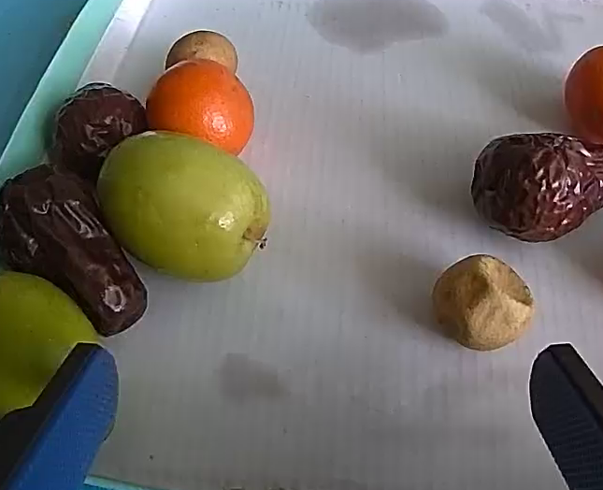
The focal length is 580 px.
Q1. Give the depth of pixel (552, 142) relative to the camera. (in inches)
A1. Close to 5.8 in.

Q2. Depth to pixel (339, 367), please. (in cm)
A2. Depth: 15.0 cm.

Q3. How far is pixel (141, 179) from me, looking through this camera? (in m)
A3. Its depth is about 0.144 m.

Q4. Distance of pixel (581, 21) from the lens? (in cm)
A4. Pixel (581, 21) sits about 22.5 cm away.

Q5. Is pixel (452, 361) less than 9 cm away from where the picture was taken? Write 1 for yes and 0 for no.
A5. 0

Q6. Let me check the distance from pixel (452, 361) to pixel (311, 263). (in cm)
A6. They're about 5.0 cm apart.

